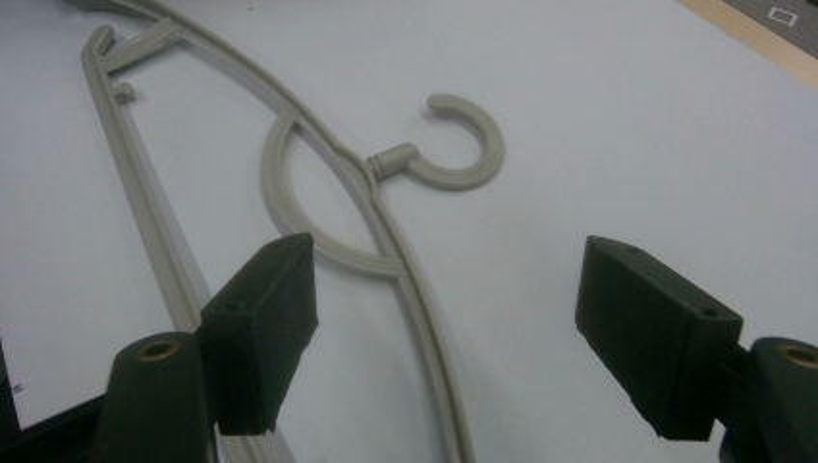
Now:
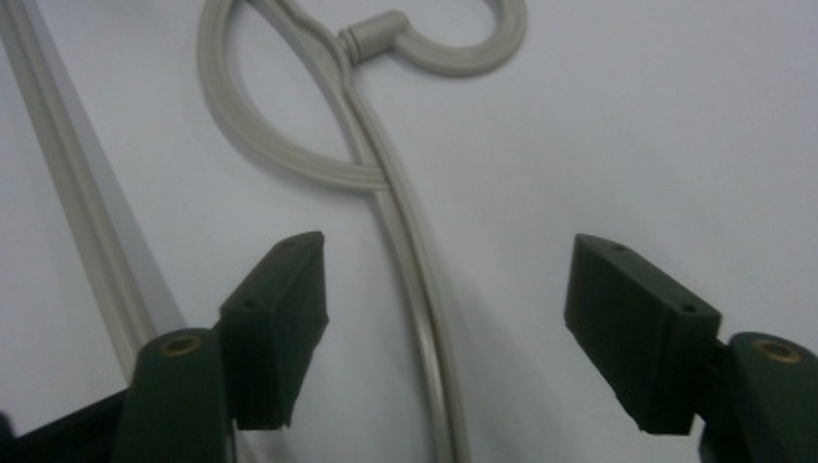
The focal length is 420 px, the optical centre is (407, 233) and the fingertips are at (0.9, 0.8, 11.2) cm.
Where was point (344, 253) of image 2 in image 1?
[374, 324]
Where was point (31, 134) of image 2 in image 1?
[135, 227]
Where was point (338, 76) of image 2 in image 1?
[367, 189]
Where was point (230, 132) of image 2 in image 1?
[285, 229]
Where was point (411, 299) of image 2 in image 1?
[428, 360]
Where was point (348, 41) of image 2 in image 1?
[374, 164]
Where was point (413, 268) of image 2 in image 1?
[428, 334]
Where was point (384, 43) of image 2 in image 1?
[400, 165]
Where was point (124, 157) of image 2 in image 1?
[204, 246]
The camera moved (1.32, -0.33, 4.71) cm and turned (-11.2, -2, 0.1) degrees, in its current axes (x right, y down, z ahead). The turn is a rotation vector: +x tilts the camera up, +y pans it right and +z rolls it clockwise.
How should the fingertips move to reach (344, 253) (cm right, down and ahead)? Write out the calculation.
Same point in image 1: (374, 324)
Lens distortion: small
Without the rotation = (374, 324) rotated by (11.2, 2, -0.1) degrees = (389, 240)
Disparity in x = 389 − 344 = 45 px
Pixels from centre = 389 − 407 = -18 px
Depth = (focal length × move right − pixels from centre × move ahead) / disparity = (420 × 1.32 − (-18) × 4.71) / 45 = (554.4 − (-84.78)) / 45 = 639.18 / 45 = 14.2 cm
Right of the camera = (x − centre x) × depth / focal length = (344 − 407) × 14.2 / 420 = -2.1 cm
Down from the camera = (y − centre y) × depth / focal length = (253 − 233) × 14.2 / 420 = 0.7 cm
From the fingertips = (right, down, depth) − fingertips = (-2.1, 0.7, 14.2) − (0.9, 0.8, 11.2) = (-3.0, -0.1, 3.0) cm
Between the fingers? no
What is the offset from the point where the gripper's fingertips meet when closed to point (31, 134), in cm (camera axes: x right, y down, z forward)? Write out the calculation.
Same point in image 1: (135, 227)
Lens distortion: small
Without the rotation = (135, 227) rotated by (11.2, 2, -0.1) degrees = (150, 145)
Disparity in x = 150 − 31 = 119 px
Pixels from centre = 150 − 407 = -257 px
Depth = (focal length × move right − pixels from centre × move ahead) / disparity = (420 × 1.32 − (-257) × 4.71) / 119 = (554.4 − (-1210.47)) / 119 = 1764.87 / 119 = 14.8 cm
Right of the camera ≈ -13.4 cm
Down from the camera ≈ -3.5 cm
From the fingertips = (right, down, depth) − fingertips = (-13.4, -3.5, 14.8) − (0.9, 0.8, 11.2) = (-14.3, -4.3, 3.6) cm
Between the fingers? no
